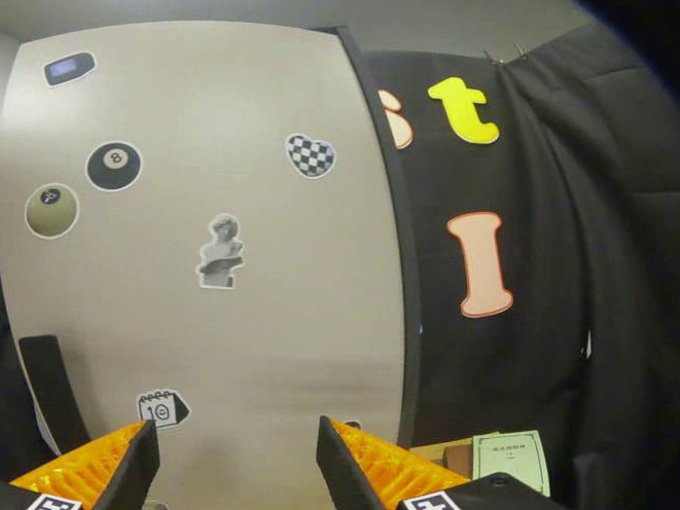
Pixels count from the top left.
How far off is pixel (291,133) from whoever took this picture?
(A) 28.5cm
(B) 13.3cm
A
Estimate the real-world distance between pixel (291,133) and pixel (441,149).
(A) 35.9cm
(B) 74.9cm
B
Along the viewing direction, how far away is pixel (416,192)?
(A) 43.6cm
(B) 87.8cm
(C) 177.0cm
B
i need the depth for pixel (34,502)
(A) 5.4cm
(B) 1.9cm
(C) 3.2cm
C
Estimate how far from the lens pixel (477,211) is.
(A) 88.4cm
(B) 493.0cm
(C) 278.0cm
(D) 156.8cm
A
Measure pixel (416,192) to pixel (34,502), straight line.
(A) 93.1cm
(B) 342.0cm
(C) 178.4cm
A
